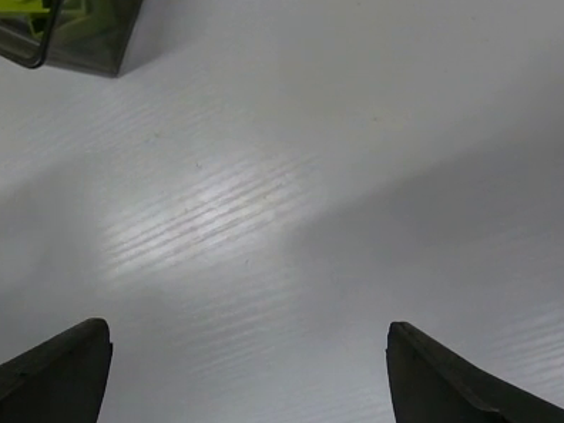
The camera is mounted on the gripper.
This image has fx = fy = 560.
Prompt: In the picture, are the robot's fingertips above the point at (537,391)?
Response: Yes.

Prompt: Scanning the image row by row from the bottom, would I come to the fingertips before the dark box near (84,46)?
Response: Yes.

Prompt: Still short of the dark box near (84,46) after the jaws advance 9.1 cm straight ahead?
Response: Yes.

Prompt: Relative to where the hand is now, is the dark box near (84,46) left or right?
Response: Left.

